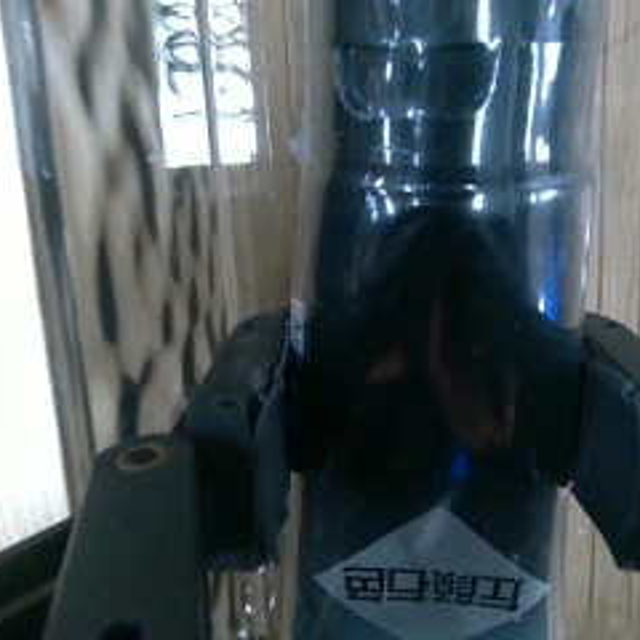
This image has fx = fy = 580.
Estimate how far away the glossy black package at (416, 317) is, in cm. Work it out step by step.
Real size ≈ 4.1 cm
Edge pixels: (291, 310), (576, 326)
Apparent size = √((576 − 291)² + (326 − 310)²) = 285 px
Distance = focal length × real size / apparent size = 580 × 4.1 / 285 = 8.3 cm
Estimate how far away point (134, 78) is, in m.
0.13
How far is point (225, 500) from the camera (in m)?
0.07
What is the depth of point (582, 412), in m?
0.09
